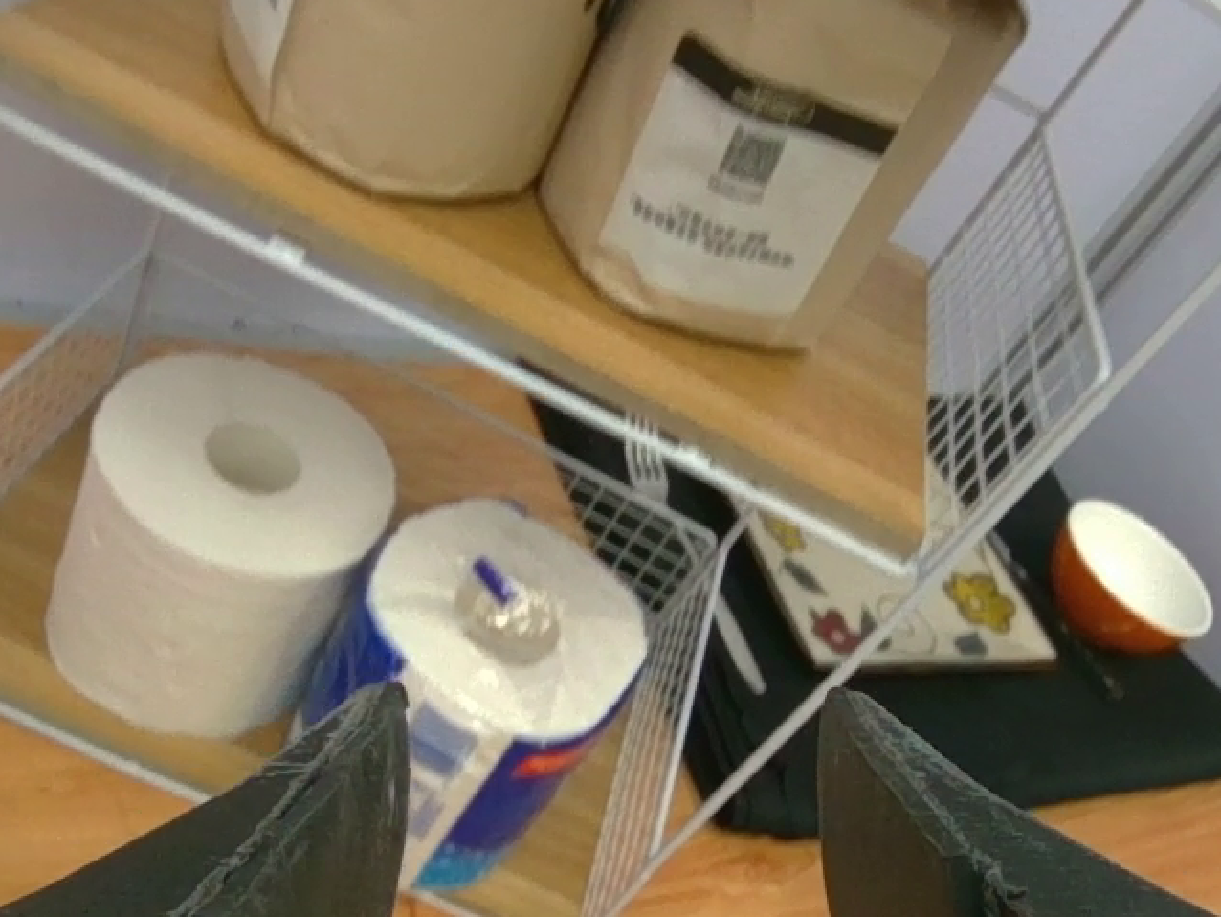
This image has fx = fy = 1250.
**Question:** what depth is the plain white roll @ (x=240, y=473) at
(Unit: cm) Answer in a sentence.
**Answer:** It's 46.5 cm away.

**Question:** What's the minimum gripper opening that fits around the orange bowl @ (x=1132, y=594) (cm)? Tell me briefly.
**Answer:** About 11.6 cm across.

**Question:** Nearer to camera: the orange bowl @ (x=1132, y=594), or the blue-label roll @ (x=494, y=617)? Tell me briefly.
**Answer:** the blue-label roll

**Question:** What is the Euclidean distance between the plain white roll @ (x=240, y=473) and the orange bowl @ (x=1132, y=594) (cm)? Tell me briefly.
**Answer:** approx 59.5 cm

